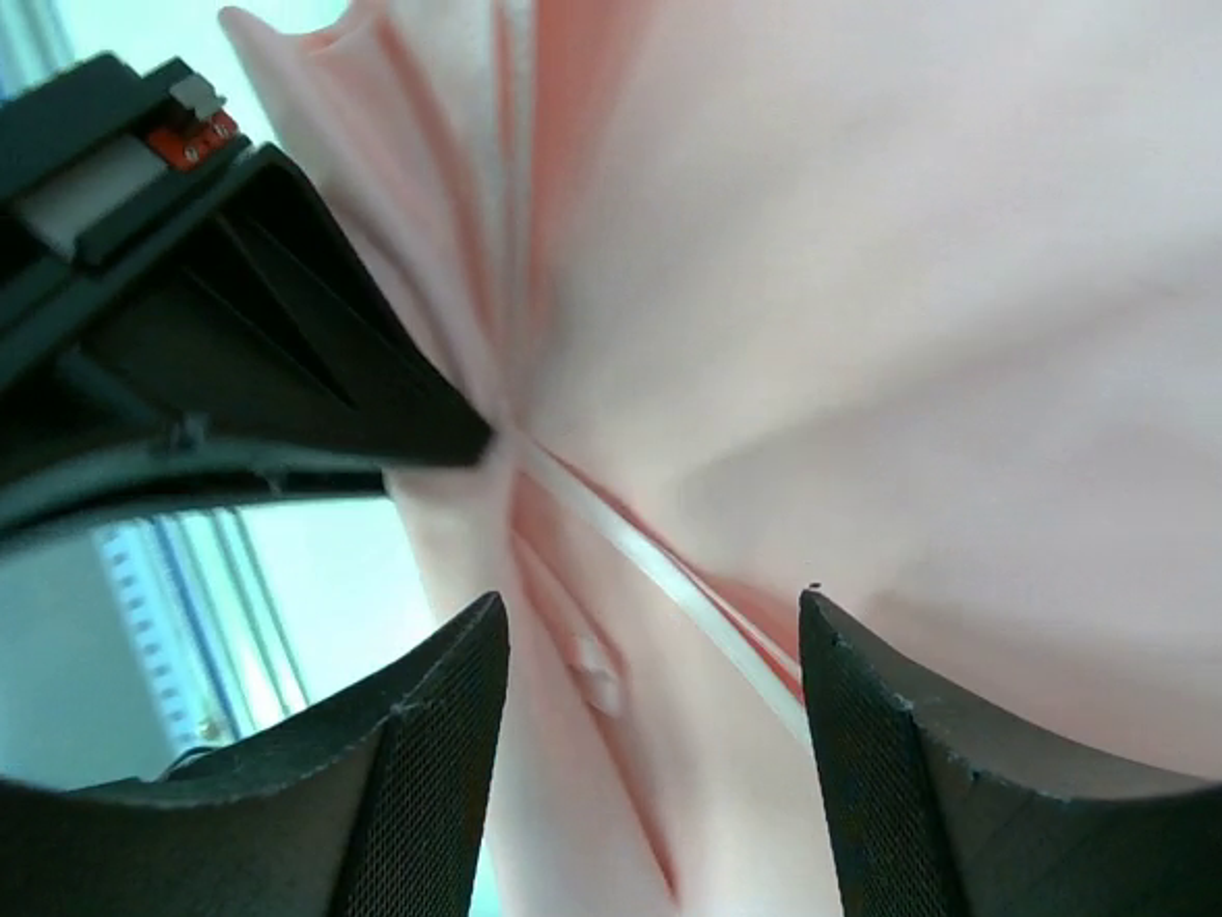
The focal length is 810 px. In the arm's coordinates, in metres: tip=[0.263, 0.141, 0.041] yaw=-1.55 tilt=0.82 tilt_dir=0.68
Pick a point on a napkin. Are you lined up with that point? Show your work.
Napkin: at (996, 312)
Where the gripper would land, going straight down: (743, 559)
Offset right in the picture ≈ 0.048 m
Offset up in the picture ≈ 0.053 m
Picture right, in the arm's axes = (cos(yaw), sin(yaw)) = (cos(-1.55), sin(-1.55)) = (0.021, -1.000)
Picture up, in the arm's axes = (-sin(yaw), cos(yaw)) = (1.000, 0.021)
Move = offset right × picture right + offset up × picture up = 0.048 × (0.021, -1.000) + 0.053 × (1.000, 0.021) = (0.054, -0.047) m
Target = tip + move = (0.263, 0.141) + (0.054, -0.047) = (0.317, 0.094) m
Length of the move = √(0.054² + (-0.047)²) = 0.072 m
Lined up (within 0.02 m)? 0.072 ≥ 0.02, so no
